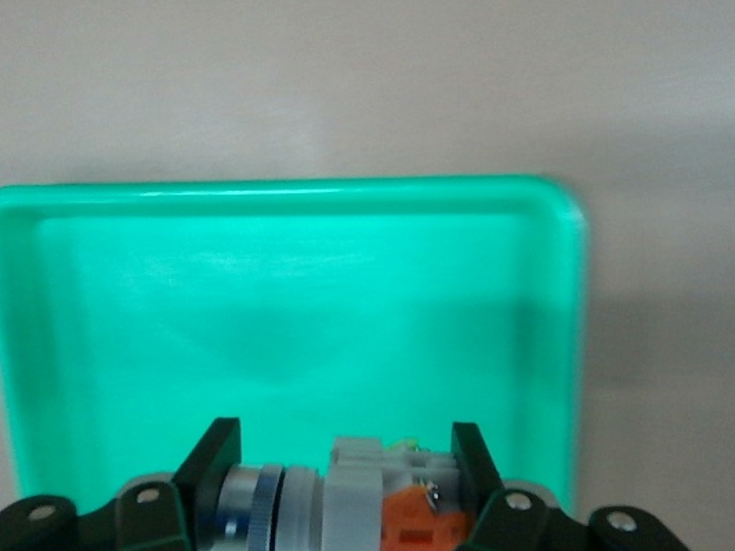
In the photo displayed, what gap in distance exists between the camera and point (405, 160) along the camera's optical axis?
11.21 inches

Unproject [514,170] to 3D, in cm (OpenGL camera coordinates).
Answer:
(7.7, 5.5, -27.7)

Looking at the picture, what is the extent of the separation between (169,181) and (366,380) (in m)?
0.162

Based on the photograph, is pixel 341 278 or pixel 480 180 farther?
pixel 341 278

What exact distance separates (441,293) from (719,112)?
165 mm

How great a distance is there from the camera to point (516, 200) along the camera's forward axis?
0.260 metres

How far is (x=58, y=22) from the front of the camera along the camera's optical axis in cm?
29.9

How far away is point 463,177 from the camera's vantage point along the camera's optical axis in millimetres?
261

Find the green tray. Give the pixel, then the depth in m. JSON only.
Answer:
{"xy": [278, 285], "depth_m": 0.311}

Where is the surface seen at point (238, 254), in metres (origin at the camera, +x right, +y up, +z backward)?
(-0.075, 0.012, -0.311)

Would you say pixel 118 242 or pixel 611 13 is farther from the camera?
pixel 118 242

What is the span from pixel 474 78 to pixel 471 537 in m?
0.232

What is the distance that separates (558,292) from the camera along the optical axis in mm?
261

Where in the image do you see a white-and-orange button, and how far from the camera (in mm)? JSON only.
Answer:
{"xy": [354, 525], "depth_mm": 121}

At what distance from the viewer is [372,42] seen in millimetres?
274

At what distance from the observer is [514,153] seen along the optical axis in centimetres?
27.5

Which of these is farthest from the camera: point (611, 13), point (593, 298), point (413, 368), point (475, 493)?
point (413, 368)

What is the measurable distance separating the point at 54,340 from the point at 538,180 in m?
0.309

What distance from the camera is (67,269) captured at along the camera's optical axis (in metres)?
0.333
